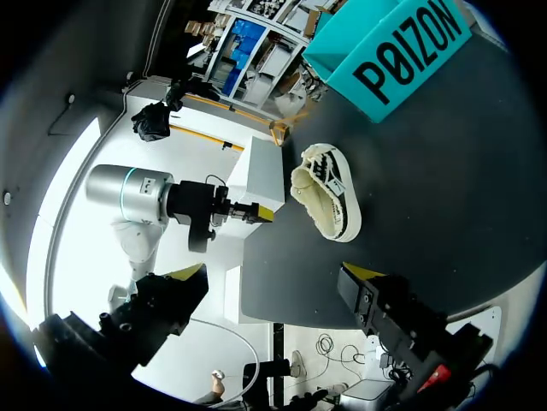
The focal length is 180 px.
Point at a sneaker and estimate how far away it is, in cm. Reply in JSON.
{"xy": [331, 196], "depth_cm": 32.7}
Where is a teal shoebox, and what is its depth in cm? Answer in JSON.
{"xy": [374, 77], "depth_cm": 22.4}
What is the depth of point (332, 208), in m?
0.36
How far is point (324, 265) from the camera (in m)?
0.37
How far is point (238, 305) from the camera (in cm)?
110.9
